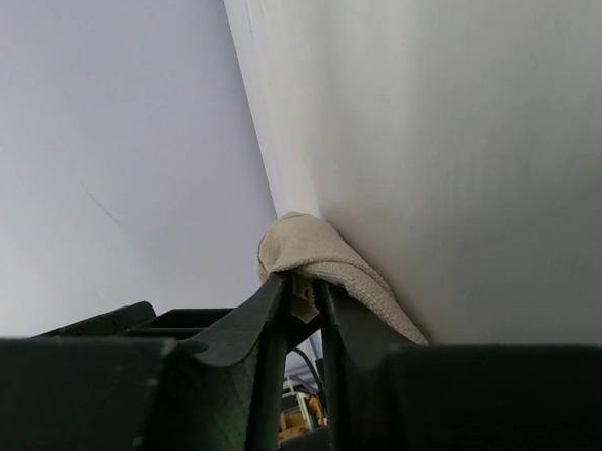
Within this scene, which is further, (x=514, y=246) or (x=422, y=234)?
(x=422, y=234)

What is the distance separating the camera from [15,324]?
0.591m

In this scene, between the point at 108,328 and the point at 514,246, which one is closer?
the point at 514,246

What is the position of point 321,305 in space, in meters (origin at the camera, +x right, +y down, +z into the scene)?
(0.007, 0.026, 0.129)

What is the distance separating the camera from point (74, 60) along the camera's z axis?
445 mm

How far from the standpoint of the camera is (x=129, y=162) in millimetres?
514

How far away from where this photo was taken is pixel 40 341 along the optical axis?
0.035 metres

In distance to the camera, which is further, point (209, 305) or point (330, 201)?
point (209, 305)

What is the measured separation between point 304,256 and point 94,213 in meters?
0.491

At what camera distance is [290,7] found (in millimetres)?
143

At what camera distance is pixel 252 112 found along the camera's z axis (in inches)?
18.38

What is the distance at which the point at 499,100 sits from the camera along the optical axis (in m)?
0.048

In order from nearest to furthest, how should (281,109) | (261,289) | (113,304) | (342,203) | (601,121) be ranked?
(601,121) < (261,289) < (342,203) < (281,109) < (113,304)

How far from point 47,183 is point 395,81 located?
54.2 centimetres

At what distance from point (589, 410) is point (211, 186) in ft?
1.800

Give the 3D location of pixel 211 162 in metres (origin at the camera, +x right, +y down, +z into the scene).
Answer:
(-0.119, -0.084, 0.538)

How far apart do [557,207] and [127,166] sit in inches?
21.22

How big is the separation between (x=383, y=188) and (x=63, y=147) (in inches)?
19.69

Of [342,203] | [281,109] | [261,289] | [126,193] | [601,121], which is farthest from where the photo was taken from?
[126,193]

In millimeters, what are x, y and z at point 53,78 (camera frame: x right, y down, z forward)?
(-275, -164, 448)

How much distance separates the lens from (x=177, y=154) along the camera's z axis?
1.714 feet

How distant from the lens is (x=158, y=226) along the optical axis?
565mm

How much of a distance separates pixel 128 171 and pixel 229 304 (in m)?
0.270
